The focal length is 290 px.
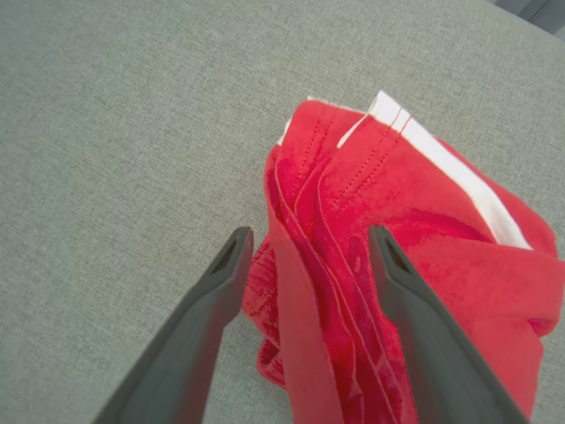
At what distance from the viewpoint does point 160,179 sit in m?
0.187

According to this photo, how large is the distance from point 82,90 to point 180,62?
0.070 metres

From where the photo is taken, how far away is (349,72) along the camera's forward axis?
0.646 feet

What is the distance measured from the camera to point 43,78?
204 millimetres

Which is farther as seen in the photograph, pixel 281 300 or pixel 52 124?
pixel 52 124

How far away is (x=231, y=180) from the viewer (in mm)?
185

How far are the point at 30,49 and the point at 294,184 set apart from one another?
0.732 feet

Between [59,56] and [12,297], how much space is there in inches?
6.52

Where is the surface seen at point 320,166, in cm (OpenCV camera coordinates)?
(2.0, -2.3, 14.9)

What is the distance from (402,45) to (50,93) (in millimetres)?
248

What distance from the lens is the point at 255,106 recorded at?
0.192 m

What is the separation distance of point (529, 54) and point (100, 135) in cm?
31.5

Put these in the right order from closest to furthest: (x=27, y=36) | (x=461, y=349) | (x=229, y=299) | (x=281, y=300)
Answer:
(x=461, y=349)
(x=229, y=299)
(x=281, y=300)
(x=27, y=36)

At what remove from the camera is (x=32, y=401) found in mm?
180

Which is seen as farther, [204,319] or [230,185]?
[230,185]

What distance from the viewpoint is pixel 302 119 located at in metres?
0.150

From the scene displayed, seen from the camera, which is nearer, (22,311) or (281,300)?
(281,300)

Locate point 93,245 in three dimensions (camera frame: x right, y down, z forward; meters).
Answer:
(-0.116, 0.021, 0.184)

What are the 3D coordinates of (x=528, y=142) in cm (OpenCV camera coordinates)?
(16.8, -4.8, 18.6)

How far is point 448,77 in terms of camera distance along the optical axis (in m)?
0.196

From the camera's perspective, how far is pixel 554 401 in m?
0.157

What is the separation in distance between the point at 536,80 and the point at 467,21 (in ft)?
0.225

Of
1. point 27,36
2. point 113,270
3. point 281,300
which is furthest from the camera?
point 27,36
